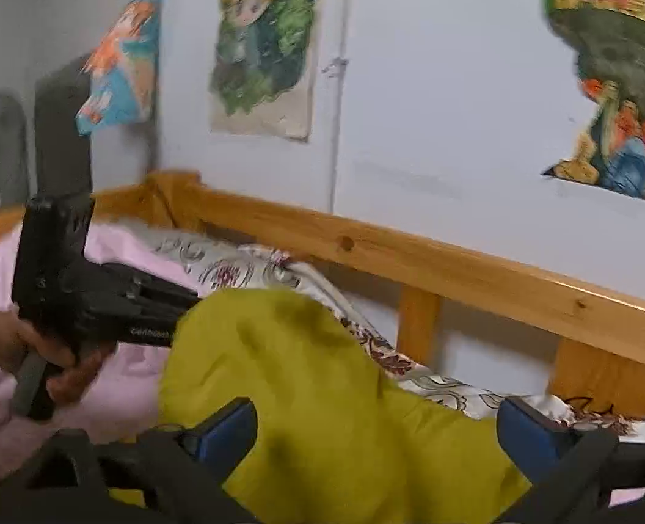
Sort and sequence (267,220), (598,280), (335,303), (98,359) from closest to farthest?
(98,359), (598,280), (335,303), (267,220)

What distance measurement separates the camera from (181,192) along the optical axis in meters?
0.78

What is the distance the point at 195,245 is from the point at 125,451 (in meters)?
0.58

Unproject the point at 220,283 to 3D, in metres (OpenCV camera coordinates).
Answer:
(-0.136, 0.027, 0.590)

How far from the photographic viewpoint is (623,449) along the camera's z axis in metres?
0.07

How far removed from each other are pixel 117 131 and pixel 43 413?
3.205 ft

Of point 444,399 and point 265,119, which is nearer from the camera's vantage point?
point 444,399

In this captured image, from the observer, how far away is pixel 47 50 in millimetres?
1538

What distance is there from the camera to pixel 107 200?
0.74 metres

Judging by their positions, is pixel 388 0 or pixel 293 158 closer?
pixel 388 0

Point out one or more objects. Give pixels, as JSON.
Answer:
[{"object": "garment", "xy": [325, 409]}]

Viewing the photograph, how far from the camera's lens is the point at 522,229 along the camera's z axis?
1.532 ft

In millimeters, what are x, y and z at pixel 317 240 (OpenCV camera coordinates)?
(-7, -28, 587)

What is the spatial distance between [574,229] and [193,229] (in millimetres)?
600

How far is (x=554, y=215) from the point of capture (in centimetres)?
43.7

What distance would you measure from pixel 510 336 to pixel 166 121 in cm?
80.4

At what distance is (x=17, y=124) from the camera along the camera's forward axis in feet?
6.08

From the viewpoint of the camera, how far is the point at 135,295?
31.4 cm
